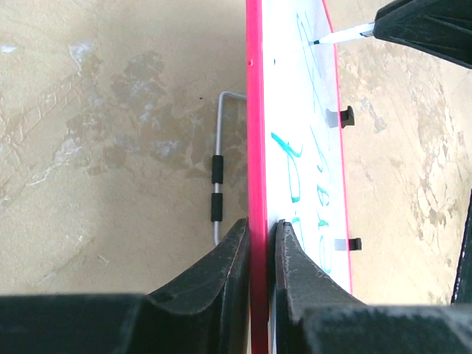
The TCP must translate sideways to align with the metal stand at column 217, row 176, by 53 millimetres to the left.
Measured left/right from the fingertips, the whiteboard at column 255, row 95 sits 3 millimetres to the left.
